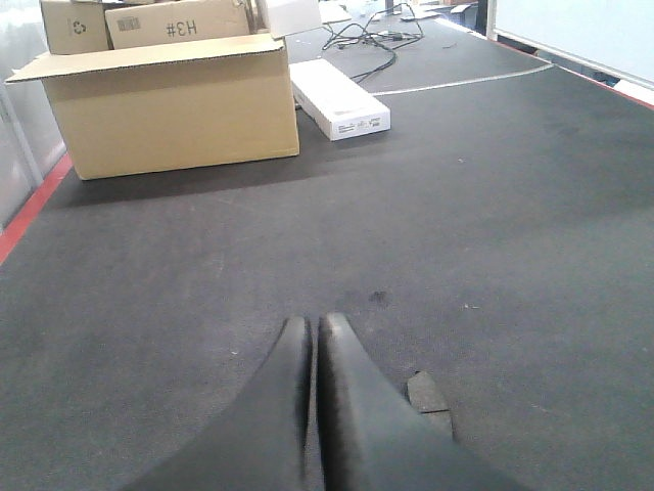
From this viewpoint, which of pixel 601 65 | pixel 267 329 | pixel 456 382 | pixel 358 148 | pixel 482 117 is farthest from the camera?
pixel 601 65

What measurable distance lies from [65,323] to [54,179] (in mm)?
517

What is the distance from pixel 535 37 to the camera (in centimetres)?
153.8

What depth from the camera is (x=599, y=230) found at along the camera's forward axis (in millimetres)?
703

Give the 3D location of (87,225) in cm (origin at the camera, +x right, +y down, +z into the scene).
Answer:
(-38.2, 0.0, 86.6)

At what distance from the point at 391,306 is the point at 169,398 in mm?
268

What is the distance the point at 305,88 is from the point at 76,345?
0.877 metres

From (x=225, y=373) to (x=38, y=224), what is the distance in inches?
21.13

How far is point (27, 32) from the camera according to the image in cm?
118.8

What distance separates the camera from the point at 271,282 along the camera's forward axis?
26.60 inches

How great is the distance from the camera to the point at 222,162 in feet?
3.373

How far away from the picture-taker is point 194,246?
776 mm

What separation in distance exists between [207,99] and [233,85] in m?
0.056

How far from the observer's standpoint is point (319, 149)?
1056mm

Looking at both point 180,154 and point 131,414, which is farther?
point 180,154

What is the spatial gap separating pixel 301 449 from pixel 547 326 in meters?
0.552

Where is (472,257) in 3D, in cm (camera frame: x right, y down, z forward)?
(21.2, 4.3, 67.7)

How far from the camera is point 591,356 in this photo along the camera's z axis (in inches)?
20.17

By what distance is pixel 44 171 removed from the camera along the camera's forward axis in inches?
43.42

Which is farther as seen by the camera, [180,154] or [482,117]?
[482,117]

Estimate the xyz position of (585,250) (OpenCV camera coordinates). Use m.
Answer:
(0.355, 0.032, 0.667)

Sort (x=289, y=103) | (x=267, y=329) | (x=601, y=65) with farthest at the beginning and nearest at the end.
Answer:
1. (x=601, y=65)
2. (x=289, y=103)
3. (x=267, y=329)

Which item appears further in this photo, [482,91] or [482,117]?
[482,91]
